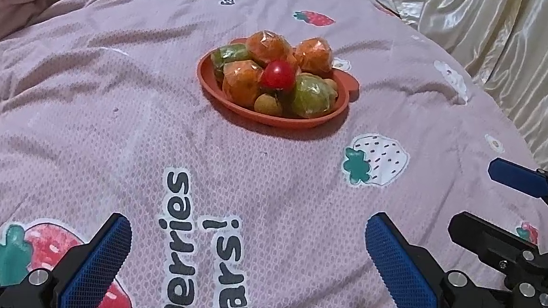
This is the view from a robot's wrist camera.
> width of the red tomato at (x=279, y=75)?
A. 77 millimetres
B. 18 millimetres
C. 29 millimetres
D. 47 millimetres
C
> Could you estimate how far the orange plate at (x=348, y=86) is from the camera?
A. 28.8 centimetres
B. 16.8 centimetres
A
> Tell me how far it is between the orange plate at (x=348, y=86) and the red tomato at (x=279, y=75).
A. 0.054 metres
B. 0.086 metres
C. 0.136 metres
B
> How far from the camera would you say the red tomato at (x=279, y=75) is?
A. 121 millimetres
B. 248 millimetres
B
